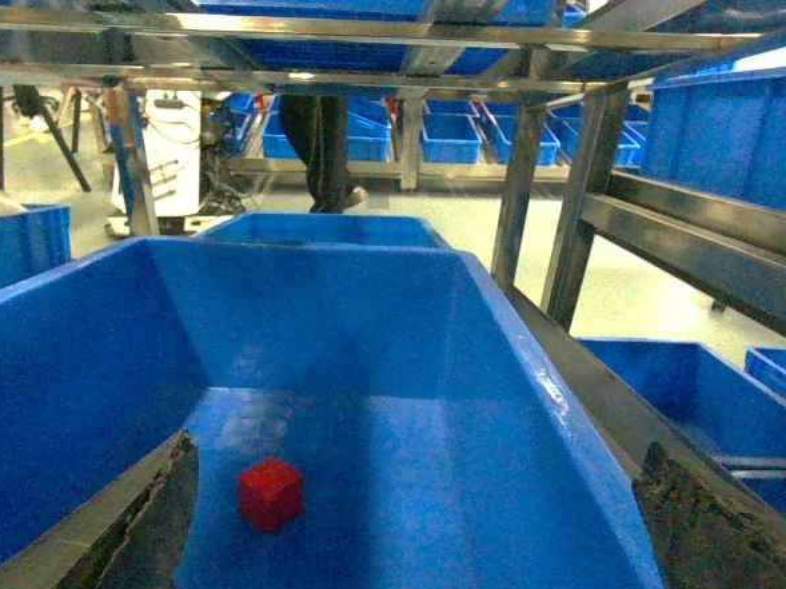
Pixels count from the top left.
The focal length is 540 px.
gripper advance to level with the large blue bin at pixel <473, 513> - 197 mm
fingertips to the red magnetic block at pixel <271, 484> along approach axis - 205 mm
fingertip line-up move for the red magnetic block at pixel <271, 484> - 84 mm to the left; 221 mm down
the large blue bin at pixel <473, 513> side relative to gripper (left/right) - right
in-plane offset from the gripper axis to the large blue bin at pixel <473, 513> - 63 mm to the right; 240 mm down
